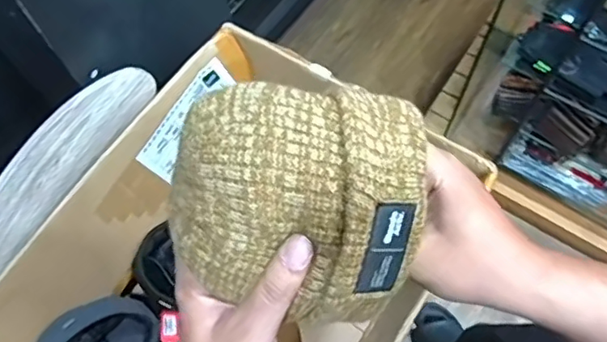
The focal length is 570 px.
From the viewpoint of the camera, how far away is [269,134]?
317 mm

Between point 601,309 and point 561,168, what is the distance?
3.894 feet

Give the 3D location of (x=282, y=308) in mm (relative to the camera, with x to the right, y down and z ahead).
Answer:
(-12, 78, 326)

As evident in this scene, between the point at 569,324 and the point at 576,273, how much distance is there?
0.033 m

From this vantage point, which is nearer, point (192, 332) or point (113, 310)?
point (192, 332)

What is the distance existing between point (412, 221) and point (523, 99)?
1.076 metres

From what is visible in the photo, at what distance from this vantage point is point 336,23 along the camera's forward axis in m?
1.966

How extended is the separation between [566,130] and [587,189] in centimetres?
24.4

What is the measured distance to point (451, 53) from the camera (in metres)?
1.824

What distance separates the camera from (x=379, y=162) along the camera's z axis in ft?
1.049

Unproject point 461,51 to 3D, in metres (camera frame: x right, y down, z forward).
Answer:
(0.503, -0.379, 1.819)

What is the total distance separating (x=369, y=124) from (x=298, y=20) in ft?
5.765

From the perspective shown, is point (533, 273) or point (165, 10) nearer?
point (533, 273)

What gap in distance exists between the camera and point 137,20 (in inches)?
36.47

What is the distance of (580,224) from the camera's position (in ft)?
5.094

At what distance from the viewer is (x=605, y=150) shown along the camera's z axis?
1282mm

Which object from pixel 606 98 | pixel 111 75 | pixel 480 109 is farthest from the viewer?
pixel 480 109

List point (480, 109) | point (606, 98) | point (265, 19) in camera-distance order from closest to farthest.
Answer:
1. point (606, 98)
2. point (480, 109)
3. point (265, 19)

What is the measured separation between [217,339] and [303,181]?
10.9cm

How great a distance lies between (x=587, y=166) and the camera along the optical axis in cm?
138.8

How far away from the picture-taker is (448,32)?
1.820 metres

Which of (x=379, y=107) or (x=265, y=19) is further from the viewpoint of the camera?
(x=265, y=19)

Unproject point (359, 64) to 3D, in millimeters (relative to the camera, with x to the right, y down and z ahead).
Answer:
(188, -356, 1916)
